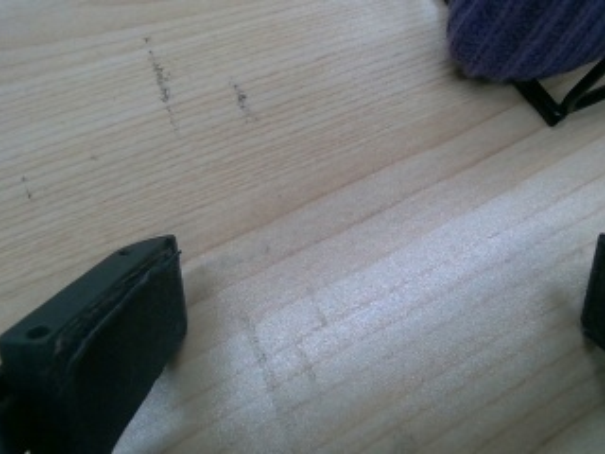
How much distance separates the camera from the pale wood-grain counter near (337, 190) (metres)? Roughly 0.112 m.
How much distance separates the camera from the spot at (318, 303) (metres)? Roughly 0.101 m.
How much distance separates the camera from the spot at (413, 409) (metres)? Roughly 0.089 m.
How much distance separates the camera from the spot at (40, 171) (metres)? Roughly 0.124 m.
How much distance separates the camera from the spot at (142, 386) (metres)? Roughly 0.076 m.
How much distance separates the camera from the spot at (456, 284) (metres)? Roughly 0.099 m.
The spot at (594, 110) is how far from the camera (metres)? Roughly 0.114 m.
